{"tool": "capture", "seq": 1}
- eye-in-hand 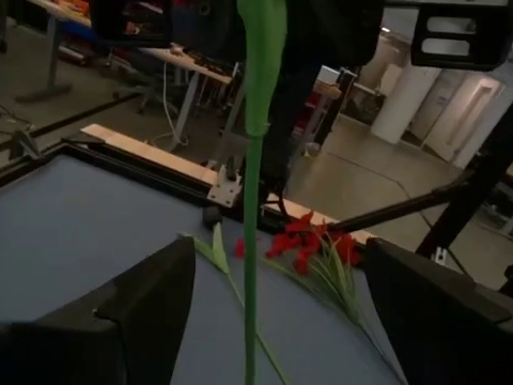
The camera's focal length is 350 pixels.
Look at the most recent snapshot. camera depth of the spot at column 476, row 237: 410.4 cm
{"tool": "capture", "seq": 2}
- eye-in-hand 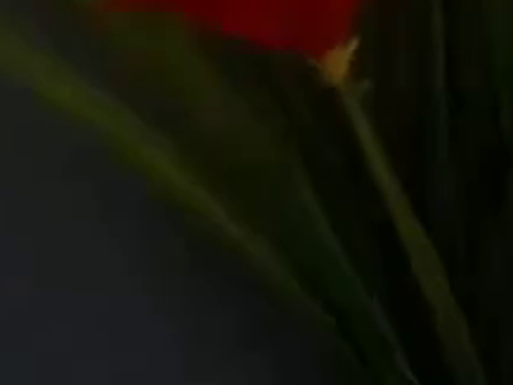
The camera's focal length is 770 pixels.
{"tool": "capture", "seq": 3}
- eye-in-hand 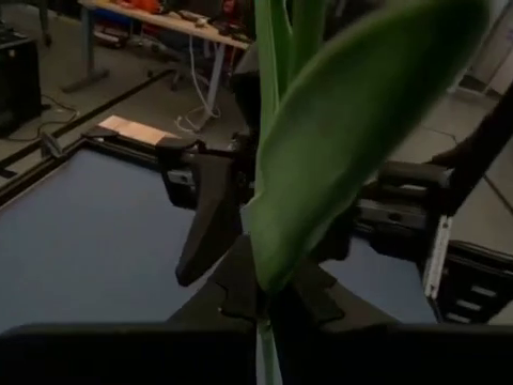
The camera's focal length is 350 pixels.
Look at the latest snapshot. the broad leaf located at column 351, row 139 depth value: 6.4 cm
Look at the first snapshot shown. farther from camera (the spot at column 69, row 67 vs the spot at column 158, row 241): the spot at column 69, row 67
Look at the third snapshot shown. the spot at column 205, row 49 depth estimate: 341.2 cm
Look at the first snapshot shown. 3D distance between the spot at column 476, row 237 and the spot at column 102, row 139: 452.4 cm
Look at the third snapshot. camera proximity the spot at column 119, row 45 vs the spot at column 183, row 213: the spot at column 183, row 213
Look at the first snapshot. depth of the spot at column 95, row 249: 46.9 cm
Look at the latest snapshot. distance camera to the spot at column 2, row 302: 40.6 cm
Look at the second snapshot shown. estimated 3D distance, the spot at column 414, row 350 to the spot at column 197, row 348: 2.6 cm
